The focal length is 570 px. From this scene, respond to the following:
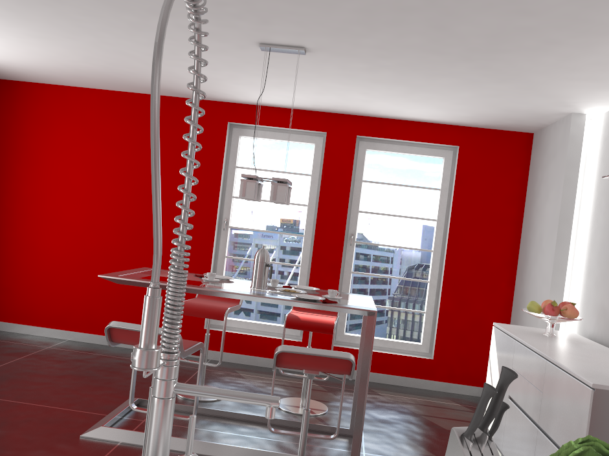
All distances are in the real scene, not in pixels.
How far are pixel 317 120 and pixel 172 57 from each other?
5.84ft

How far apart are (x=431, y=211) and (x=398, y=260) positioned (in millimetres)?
595

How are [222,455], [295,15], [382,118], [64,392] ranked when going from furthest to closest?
[382,118], [64,392], [222,455], [295,15]

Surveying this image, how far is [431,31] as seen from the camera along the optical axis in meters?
3.20

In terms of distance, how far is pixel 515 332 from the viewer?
3986mm

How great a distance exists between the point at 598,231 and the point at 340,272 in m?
2.34

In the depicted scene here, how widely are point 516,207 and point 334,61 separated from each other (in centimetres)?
262

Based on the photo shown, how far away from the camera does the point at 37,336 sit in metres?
5.90

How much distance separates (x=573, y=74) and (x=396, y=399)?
304cm

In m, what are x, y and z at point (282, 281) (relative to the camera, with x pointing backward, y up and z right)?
(-5.86, -0.54, -0.22)

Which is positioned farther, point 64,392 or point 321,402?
point 321,402

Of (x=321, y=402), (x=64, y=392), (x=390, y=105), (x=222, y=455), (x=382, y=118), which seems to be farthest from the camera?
(x=382, y=118)

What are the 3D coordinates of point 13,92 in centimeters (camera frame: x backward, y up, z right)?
(-596, 140, -301)

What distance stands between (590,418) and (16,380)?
3.97 meters

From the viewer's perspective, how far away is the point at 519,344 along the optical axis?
3730 mm

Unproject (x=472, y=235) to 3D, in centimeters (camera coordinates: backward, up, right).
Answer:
(-560, -8, 164)

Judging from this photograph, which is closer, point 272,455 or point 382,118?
point 272,455

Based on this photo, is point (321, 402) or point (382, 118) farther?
point (382, 118)

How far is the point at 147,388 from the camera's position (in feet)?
15.1

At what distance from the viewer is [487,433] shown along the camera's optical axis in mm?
1145

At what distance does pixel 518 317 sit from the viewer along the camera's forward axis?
5351 millimetres

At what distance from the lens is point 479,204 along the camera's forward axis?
5.59 metres

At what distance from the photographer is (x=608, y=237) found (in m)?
4.17
